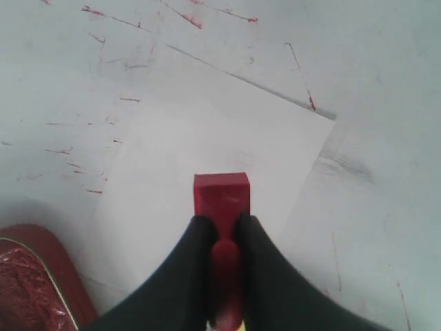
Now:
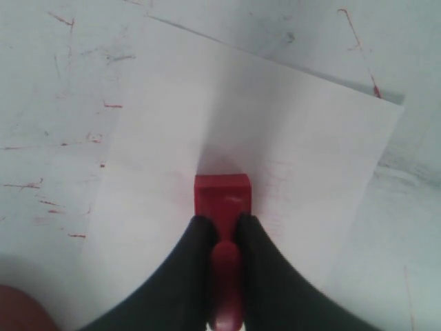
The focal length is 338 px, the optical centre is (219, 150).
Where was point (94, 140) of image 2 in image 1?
[110, 122]
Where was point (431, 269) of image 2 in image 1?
[352, 237]
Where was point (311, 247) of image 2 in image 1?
[262, 212]
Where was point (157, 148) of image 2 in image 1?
[155, 131]
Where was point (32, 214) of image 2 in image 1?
[62, 173]
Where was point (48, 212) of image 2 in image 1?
[73, 171]
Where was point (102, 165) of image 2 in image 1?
[114, 141]
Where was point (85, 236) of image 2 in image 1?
[100, 194]
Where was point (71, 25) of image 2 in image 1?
[103, 42]
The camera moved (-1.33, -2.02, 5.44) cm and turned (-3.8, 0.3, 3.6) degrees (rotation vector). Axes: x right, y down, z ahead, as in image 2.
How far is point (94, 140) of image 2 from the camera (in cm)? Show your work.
In image 1: (110, 122)
Lens distortion: small
With the camera's turn undone = (110, 122) rotated by (3.8, -0.3, -3.6) degrees = (105, 106)
Disparity in y = 106 - 140 = -34 px
Pixels from centre = 106 - 150 = -44 px
Depth = (focal length * move down - pixels from centre * move ahead) / disparity = (338 * (-2.02) - (-44) * 5.44) / (-34) = (-682.76 - (-239.36)) / (-34) = -443.4 / (-34) = 13.0 cm
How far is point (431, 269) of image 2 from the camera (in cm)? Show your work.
In image 1: (352, 237)
Lens distortion: small
With the camera's turn undone = (352, 237) rotated by (3.8, -0.3, -3.6) degrees = (353, 205)
Disparity in x = 353 - 431 = -78 px
Pixels from centre = 353 - 219 = 134 px
Depth = (focal length * move right - pixels from centre * move ahead) / disparity = (338 * (-1.33) - 134 * 5.44) / (-78) = (-449.54 - 728.96) / (-78) = -1178.5 / (-78) = 15.1 cm
